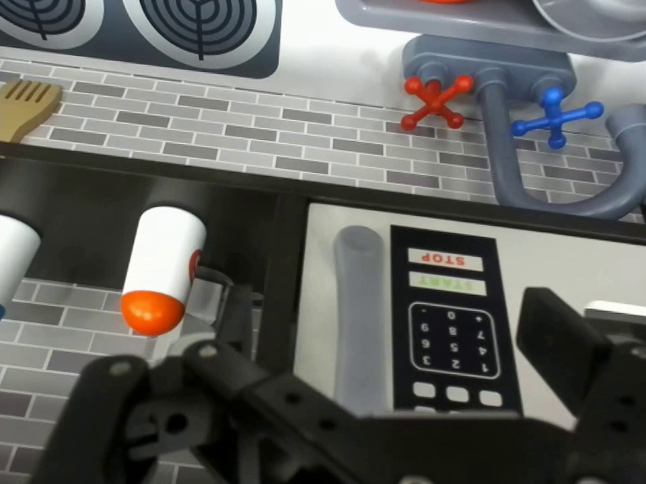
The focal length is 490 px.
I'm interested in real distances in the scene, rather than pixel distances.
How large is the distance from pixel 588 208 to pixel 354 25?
0.695 ft

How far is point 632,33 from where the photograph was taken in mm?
343

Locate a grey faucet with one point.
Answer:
(501, 134)

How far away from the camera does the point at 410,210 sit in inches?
8.80

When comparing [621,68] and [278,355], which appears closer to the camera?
[278,355]

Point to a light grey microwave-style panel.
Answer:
[329, 228]

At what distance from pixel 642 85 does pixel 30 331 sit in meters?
0.480

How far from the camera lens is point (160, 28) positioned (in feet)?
1.262

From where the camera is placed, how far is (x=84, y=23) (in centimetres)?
38.5

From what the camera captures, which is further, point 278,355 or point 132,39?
point 132,39

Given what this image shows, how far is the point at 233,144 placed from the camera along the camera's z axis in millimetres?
395

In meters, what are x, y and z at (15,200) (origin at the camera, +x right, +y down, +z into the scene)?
(-0.151, -0.020, 0.235)

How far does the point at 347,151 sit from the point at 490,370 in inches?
9.89

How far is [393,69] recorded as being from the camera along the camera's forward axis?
40.6 cm

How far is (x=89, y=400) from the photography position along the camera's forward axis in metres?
0.094

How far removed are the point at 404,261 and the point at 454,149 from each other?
0.783 ft

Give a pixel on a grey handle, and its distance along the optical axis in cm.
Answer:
[360,316], 17.4 cm

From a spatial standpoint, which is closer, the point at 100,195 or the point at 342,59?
the point at 100,195

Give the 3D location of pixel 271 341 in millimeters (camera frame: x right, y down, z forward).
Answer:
(-20, 38, 185)

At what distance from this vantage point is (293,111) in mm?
423

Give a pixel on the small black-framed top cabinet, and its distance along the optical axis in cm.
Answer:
(278, 281), 19.9 cm
